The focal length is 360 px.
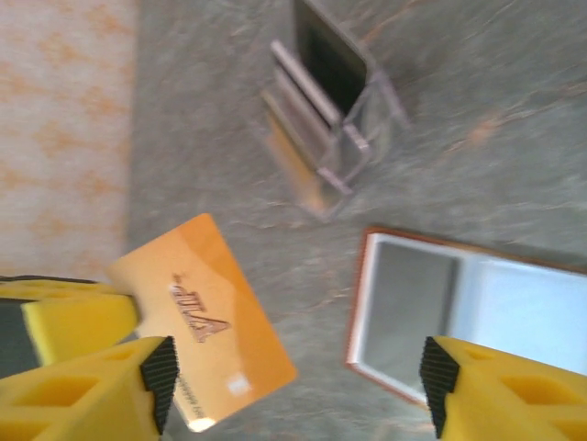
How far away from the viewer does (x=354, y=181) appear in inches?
10.45

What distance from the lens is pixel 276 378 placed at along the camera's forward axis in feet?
0.521

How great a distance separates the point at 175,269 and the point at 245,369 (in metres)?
0.054

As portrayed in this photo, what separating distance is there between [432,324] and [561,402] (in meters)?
0.154

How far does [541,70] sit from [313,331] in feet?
0.752

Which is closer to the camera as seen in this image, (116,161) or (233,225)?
(233,225)

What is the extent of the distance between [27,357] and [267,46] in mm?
309

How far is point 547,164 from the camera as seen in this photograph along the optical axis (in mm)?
181

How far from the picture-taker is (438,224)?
22.0cm

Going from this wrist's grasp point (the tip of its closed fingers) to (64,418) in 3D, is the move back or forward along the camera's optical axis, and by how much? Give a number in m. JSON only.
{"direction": "back", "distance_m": 0.038}

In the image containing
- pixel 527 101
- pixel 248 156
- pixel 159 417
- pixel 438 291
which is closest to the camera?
pixel 159 417

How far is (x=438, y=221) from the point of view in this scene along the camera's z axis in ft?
0.722

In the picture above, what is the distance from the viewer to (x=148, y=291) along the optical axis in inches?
6.24

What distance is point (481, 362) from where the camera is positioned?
7.3cm

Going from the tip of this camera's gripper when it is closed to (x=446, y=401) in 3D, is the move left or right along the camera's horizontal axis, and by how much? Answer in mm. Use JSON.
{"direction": "right", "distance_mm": 33}

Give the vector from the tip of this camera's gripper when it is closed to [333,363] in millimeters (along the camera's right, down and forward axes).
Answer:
(27, 77, 181)

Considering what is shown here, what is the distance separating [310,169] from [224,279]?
11.2cm

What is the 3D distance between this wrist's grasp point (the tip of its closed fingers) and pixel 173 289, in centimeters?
8.5

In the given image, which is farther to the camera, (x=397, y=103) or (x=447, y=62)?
(x=397, y=103)

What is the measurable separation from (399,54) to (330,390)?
24.9 centimetres

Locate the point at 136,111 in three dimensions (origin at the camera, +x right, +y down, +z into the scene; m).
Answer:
(-0.257, -0.169, 0.570)

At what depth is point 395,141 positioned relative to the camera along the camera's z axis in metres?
0.242

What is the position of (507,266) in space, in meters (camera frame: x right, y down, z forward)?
(0.110, 0.026, 0.185)

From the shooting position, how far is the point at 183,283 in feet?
0.519

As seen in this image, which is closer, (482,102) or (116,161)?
(482,102)

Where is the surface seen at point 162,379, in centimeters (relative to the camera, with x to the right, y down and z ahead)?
(-3.2, 3.9, 8.6)

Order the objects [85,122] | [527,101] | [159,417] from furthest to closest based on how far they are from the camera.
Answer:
[85,122]
[527,101]
[159,417]
